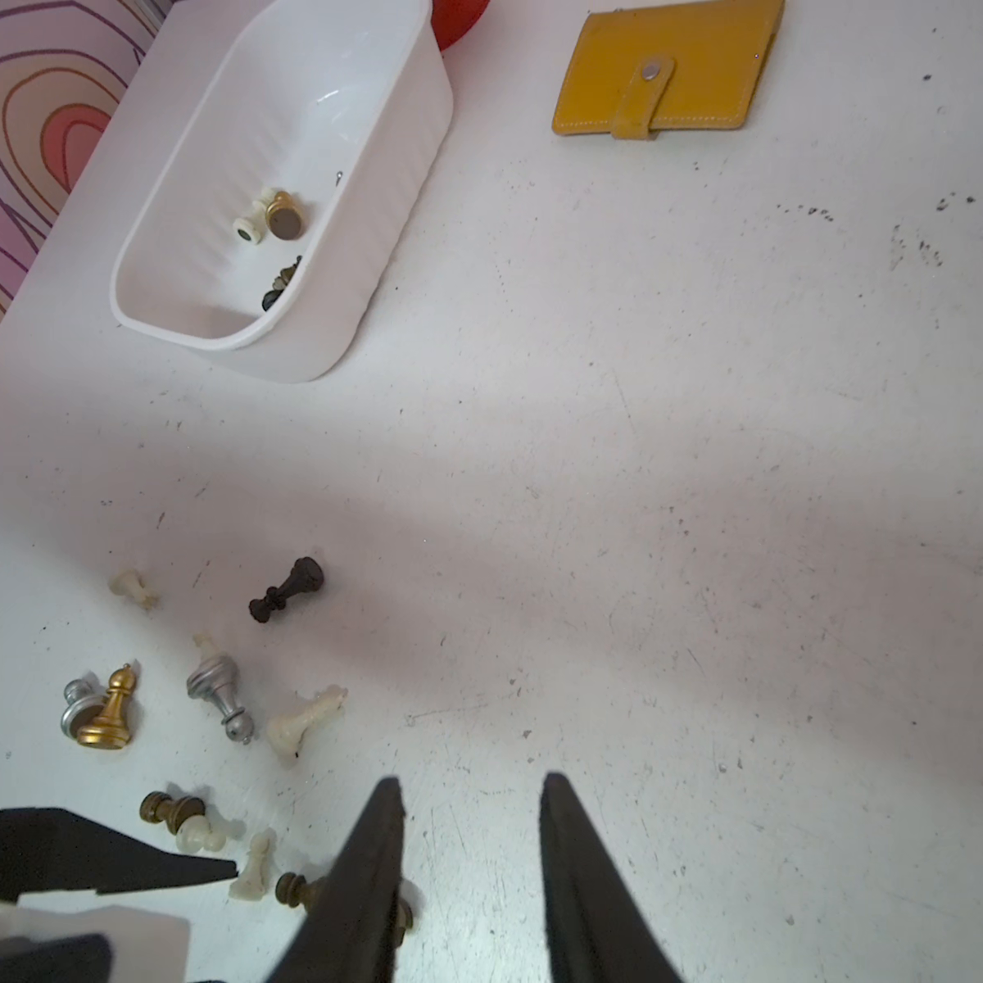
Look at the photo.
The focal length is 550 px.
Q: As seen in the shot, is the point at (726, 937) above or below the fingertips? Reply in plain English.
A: The point at (726, 937) appears below the fingertips in the shot.
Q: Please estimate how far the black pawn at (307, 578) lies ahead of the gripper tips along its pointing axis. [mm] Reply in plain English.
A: The black pawn at (307, 578) lies ahead of the gripper tips, along the gripper axis, by 173 millimeters.
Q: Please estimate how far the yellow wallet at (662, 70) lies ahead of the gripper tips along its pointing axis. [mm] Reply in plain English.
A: The yellow wallet at (662, 70) lies ahead of the gripper tips, along the gripper axis, by 298 millimeters.
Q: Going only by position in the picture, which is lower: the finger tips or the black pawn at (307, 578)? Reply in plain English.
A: In the picture, the finger tips appear lower than the black pawn at (307, 578).
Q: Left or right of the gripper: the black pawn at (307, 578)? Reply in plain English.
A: Measured against the claw, the black pawn at (307, 578) lies left.
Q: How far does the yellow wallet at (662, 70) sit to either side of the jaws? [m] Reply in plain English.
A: In the left-right direction, the yellow wallet at (662, 70) is displaced from the claw by 0.099 meters right.
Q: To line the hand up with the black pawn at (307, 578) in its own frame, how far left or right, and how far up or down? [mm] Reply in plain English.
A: To center the black pawn at (307, 578) on the tool axis, the gripper moves 89 millimeters left and 78 millimeters down.
